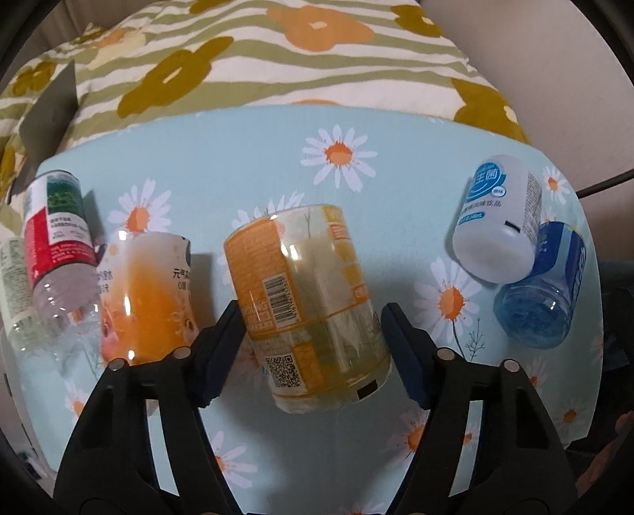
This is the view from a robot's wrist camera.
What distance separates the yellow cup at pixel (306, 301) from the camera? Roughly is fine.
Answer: 0.08 metres
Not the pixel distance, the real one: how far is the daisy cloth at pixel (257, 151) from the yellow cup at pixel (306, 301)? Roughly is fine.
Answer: 0.12 metres
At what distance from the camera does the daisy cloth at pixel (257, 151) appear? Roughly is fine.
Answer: 0.16 metres
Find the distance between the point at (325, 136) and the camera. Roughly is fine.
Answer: 0.17 metres
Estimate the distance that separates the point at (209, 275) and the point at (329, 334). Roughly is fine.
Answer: 0.09 metres
